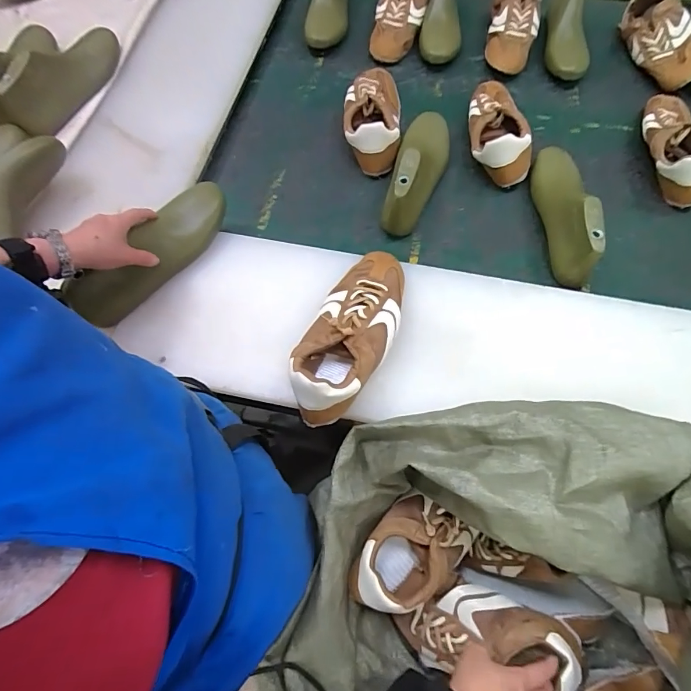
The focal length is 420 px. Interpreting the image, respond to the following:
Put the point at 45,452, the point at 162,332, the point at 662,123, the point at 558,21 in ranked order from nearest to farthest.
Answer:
the point at 45,452
the point at 162,332
the point at 662,123
the point at 558,21

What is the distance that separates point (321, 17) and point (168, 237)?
0.617 meters

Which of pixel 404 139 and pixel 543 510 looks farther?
pixel 404 139

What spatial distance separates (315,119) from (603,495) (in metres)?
0.774

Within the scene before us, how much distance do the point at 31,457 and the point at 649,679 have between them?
664mm

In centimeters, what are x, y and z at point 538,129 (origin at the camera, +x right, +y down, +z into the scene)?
(37.4, -41.9, 79.7)

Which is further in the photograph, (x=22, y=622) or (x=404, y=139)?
(x=404, y=139)

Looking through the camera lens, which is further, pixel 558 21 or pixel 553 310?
pixel 558 21

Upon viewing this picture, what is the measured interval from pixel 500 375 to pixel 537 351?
0.061 metres

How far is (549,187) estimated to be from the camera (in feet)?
2.164

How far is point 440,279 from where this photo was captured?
24.16 inches

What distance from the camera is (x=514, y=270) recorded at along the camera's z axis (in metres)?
0.670

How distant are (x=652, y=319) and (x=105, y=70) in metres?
0.982

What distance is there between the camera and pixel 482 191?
73.6cm

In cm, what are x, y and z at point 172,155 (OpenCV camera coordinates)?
(-30.2, -33.1, 72.1)

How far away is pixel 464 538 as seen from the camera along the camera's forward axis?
0.534 metres

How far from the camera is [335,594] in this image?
1.588 feet

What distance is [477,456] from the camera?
1.490 feet

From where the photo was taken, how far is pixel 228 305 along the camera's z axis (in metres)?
0.606

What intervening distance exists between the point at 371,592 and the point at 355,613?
71mm

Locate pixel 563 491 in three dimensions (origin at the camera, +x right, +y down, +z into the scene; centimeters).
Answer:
(21.7, 14.5, 41.5)

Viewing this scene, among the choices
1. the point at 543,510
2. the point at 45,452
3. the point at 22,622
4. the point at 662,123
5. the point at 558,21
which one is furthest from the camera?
the point at 558,21

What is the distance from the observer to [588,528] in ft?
1.302
